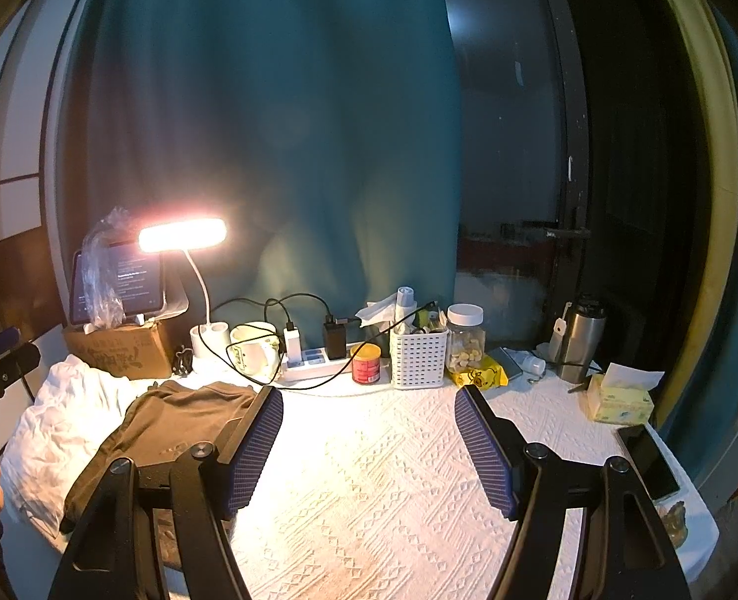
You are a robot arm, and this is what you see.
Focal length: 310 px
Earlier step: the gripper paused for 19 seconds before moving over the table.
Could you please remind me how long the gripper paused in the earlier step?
The gripper paused for 19 seconds.
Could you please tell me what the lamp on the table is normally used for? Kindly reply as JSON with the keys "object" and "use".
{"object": "lamp", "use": "lighting up a table or work area"}
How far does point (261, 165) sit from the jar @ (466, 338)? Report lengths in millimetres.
about 466 millimeters
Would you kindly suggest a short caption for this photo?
Gripper over a lamplit, cluttered table
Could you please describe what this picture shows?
Two black gripper jaws reach over a table with a white patterned cloth, where folded clothes, a lit lamp and various household items sit in front of a teal curtain.
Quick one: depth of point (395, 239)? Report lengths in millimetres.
about 513 millimeters
